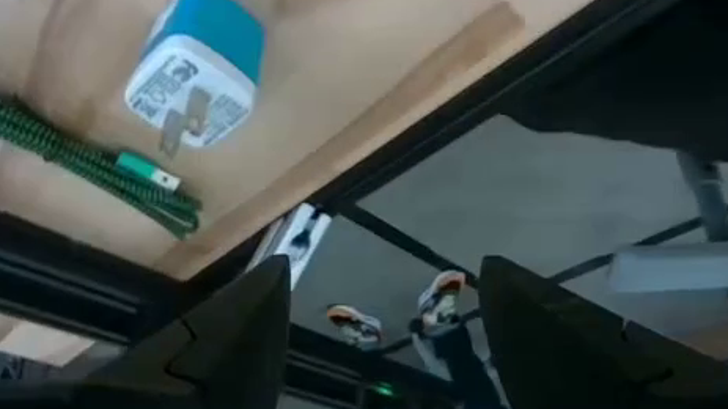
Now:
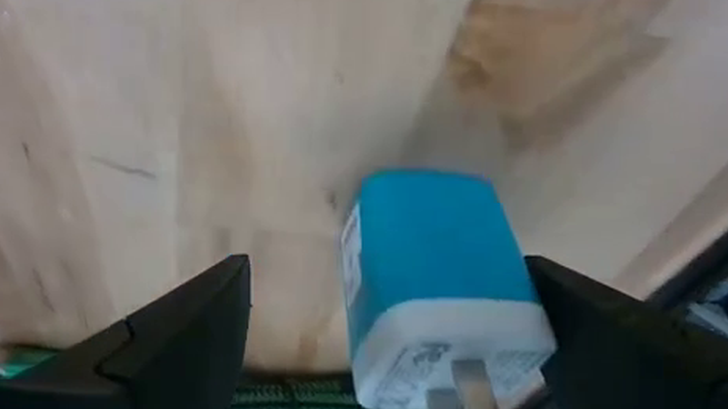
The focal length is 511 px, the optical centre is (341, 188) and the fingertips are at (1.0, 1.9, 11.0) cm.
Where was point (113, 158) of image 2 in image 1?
out of view
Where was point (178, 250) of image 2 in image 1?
out of view
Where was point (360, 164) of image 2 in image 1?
out of view
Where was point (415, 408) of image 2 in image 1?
[156, 125]
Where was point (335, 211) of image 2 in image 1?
out of view
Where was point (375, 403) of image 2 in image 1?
[134, 104]
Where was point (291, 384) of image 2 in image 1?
[61, 141]
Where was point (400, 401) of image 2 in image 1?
[150, 110]
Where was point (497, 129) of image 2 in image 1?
out of view
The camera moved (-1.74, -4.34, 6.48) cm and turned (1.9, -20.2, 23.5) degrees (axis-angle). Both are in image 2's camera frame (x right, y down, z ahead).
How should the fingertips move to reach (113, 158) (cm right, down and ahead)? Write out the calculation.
In image 1: out of view, so can't triangulate
Depth ≈ 9.0 cm
Right of the camera = (x - centre x) · depth / focal length = (113 - 341) · 9.0 / 511 = -4.0 cm
Down from the camera = (y - centre y) · depth / focal length = (158 - 188) · 9.0 / 511 = -0.5 cm
From the fingertips = (right, down, depth) - fingertips = (-4.0, -0.5, 9.0) - (1.0, 1.9, 11.0) = (-5.0, -2.4, -2.0) cm
Between the fingers? no
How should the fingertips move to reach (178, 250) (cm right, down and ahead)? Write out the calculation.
In image 1: out of view, so can't triangulate
Depth ≈ 11.1 cm
Right of the camera = (x - centre x) · depth / focal length = (178 - 341) · 11.1 / 511 = -3.5 cm
Down from the camera = (y - centre y) · depth / focal length = (250 - 188) · 11.1 / 511 = 1.3 cm
From the fingertips = (right, down, depth) - fingertips = (-3.5, 1.3, 11.1) - (1.0, 1.9, 11.0) = (-4.5, -0.6, 0.1) cm
Between the fingers? maybe
